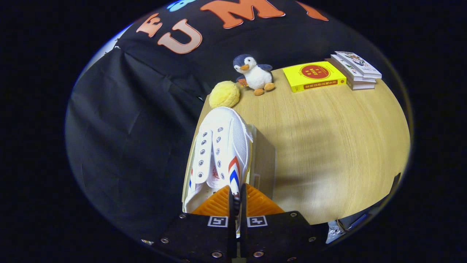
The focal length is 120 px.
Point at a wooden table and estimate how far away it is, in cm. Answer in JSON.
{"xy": [328, 145], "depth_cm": 27.5}
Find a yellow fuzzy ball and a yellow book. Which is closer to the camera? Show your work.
Yellow fuzzy ball: at (224, 94), depth ≈ 50.0 cm
Yellow book: at (313, 76), depth ≈ 35.5 cm
Comparison: 35.5 < 50.0
Closer: yellow book
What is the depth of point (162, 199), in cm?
65.5
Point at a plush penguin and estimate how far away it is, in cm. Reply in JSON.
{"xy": [255, 75], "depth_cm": 44.2}
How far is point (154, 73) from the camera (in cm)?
69.0
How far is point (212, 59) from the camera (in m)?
0.614
